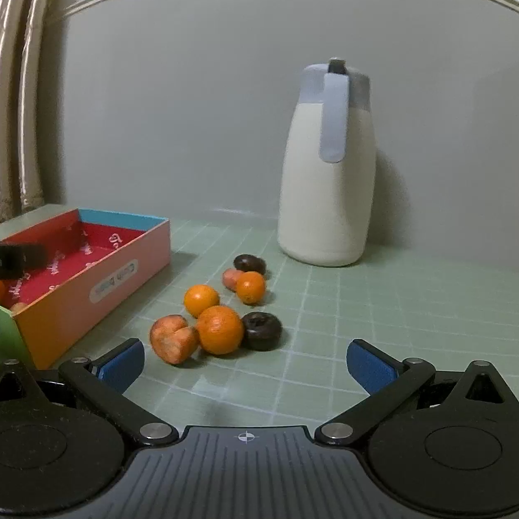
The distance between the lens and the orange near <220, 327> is 9 in.
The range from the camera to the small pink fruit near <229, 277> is 13 in.
